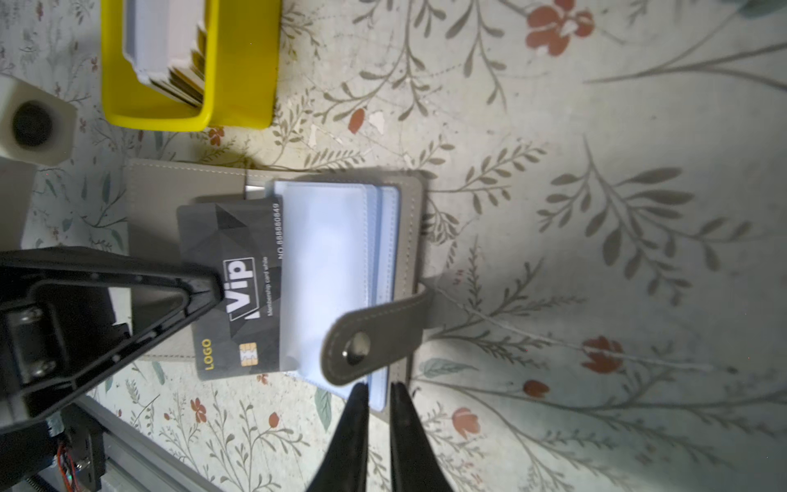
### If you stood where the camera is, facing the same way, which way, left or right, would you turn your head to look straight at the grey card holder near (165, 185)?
left

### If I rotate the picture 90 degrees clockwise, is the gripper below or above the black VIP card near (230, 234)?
below

